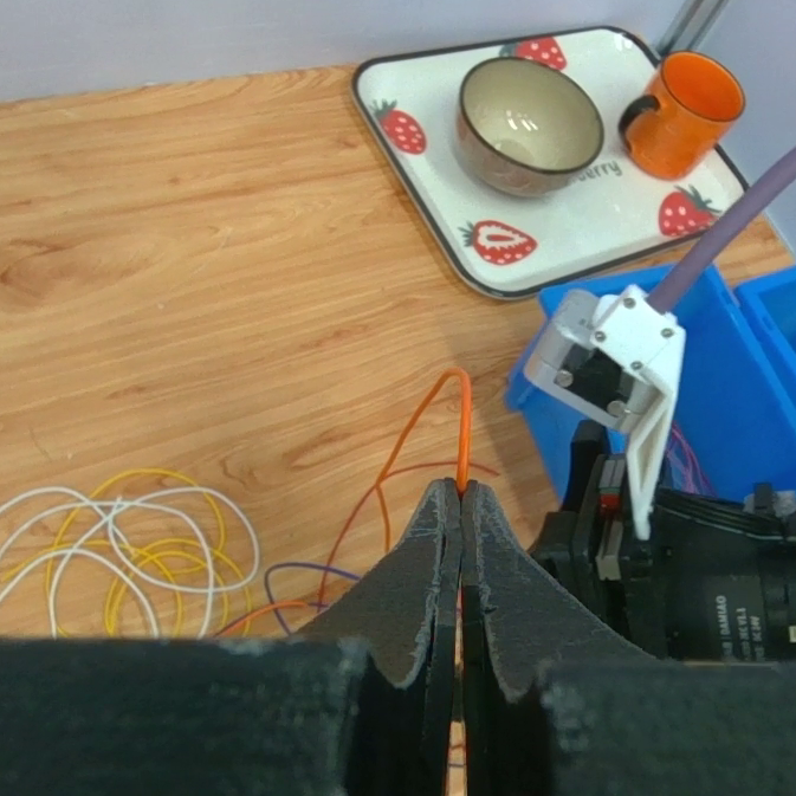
**Question:** Determine the physical width of the orange mug. Report lengths in millimetres. Tell me briefly.
**Answer:** roughly 82 mm

**Question:** what is distance of the blue bin near <751, 440> to the camera
Report lengths in millimetres. Answer in a sentence.
**Answer:** The depth is 565 mm.

**Question:** How much length does the orange mug have? Report lengths in millimetres. Answer in a sentence.
**Answer:** That's around 119 mm.

**Question:** Depth to the strawberry-print tray, please. Report lengths in millimetres. Tell me briefly.
**Answer:** Depth: 664 mm.

**Question:** Please determine how far apart the bowl near <530, 118> and the strawberry-print tray near <519, 243> are. Report lengths in millimetres. Tell me briefly.
**Answer:** approx 118 mm

